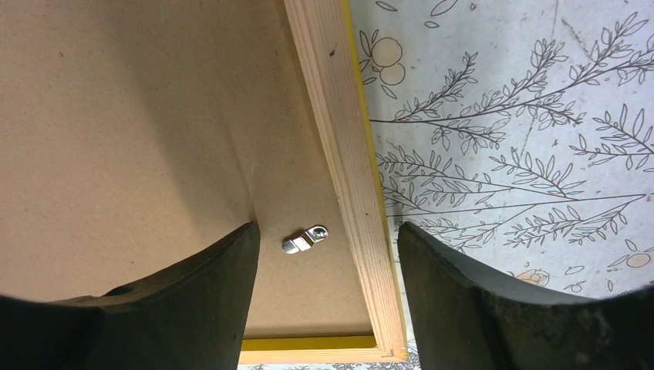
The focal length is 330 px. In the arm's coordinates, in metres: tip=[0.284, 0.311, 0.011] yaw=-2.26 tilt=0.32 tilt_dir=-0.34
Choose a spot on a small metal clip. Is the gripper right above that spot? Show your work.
Small metal clip: pixel (298, 243)
Going straight down, the gripper lands at: (328, 229)
Offset right in the image ≈ -0.013 m
Offset up in the image ≈ -0.006 m
Image right, in the arm's axes = (cos(yaw), sin(yaw)) = (cos(-2.26), sin(-2.26)) = (-0.636, -0.772)
Image up, in the arm's axes = (-sin(yaw), cos(yaw)) = (0.772, -0.636)
Move = offset right × image right + offset up × image up = -0.013 × (-0.636, -0.772) + (-0.006) × (0.772, -0.636) = (0.004, 0.014) m
Goal = tip + move = (0.284, 0.311) + (0.004, 0.014) = (0.288, 0.325) m
Distance to move = √(0.004² + 0.014²) = 0.015 m
Lined up (within 0.02 m)? 0.015 < 0.02, so yes
